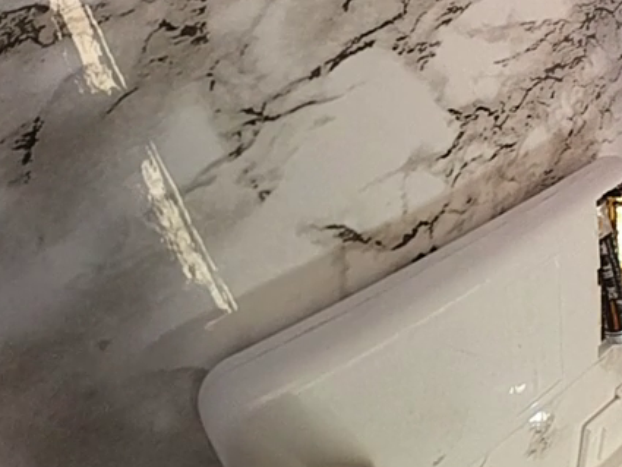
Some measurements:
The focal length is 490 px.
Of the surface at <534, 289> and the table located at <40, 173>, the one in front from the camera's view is the table located at <40, 173>.
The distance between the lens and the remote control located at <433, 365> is 9.3 centimeters.
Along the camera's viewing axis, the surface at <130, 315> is 8.6 centimeters out.
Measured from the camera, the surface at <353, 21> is 9.4 centimeters away.
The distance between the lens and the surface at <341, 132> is 9.7 centimeters.
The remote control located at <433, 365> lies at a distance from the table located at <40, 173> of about 8.1 centimeters.
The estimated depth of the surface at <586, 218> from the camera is 10.7 centimeters.
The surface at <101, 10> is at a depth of 7.5 centimeters.
